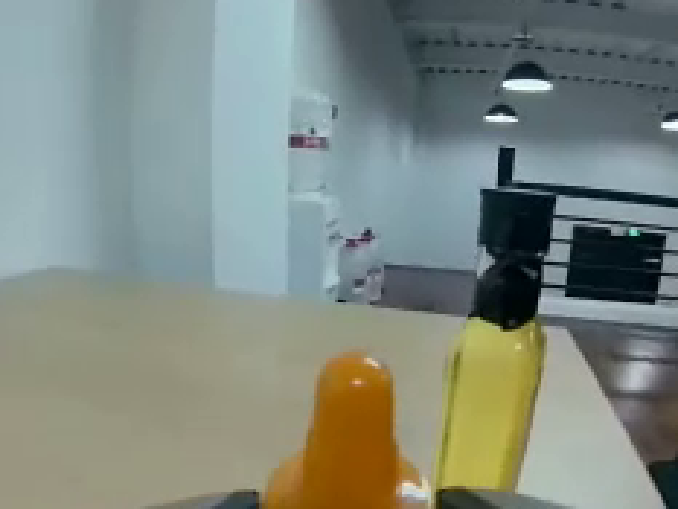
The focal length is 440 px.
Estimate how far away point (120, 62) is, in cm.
100.1
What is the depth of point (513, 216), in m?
0.182
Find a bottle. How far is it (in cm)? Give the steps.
Location: (496, 359)
Endpoints: (460, 335), (543, 352)
Span in the image = √((543 - 460)² + (352 - 335)²) = 85 px
Physical span ≈ 3.8 cm
Distance from the camera = focal length · physical span / span in the image = 440 · 3.8 / 85 = 19.7 cm
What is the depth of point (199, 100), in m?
1.028
